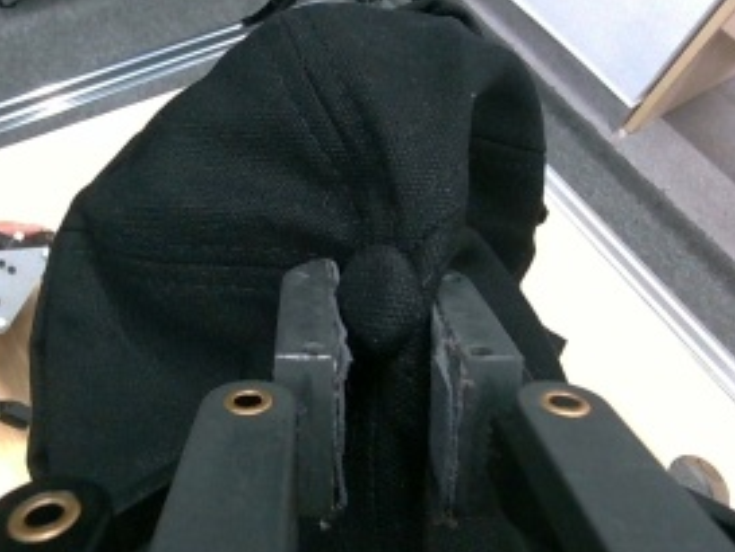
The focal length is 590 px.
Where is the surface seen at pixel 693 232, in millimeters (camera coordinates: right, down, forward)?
(737, -98, 1390)

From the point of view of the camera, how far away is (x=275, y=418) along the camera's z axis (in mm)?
67

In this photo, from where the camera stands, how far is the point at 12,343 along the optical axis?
416 millimetres

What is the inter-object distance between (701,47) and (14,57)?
1.52 meters

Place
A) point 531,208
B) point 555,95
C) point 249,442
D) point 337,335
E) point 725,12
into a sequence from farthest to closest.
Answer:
point 555,95, point 725,12, point 531,208, point 337,335, point 249,442

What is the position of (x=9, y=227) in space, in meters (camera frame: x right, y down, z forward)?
(-0.243, -0.033, 0.376)

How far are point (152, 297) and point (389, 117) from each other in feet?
0.21

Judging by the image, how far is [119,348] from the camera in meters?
0.13

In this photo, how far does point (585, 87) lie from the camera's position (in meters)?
1.52

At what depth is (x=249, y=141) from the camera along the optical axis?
0.363ft

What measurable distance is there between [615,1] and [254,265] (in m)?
1.52

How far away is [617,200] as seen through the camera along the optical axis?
4.591 feet

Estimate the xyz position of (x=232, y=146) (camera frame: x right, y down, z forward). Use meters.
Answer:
(-0.027, -0.025, 0.113)

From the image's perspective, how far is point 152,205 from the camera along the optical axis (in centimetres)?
11.6

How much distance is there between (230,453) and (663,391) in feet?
1.73

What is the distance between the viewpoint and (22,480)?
1.234 ft

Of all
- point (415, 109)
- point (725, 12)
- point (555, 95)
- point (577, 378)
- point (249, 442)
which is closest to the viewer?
point (249, 442)

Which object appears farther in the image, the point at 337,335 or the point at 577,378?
the point at 577,378

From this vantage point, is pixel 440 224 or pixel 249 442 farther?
pixel 440 224

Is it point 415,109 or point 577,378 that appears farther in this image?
point 577,378

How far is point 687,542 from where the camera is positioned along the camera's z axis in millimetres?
52

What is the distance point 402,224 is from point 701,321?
53.52 inches

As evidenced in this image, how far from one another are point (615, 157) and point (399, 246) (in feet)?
4.97
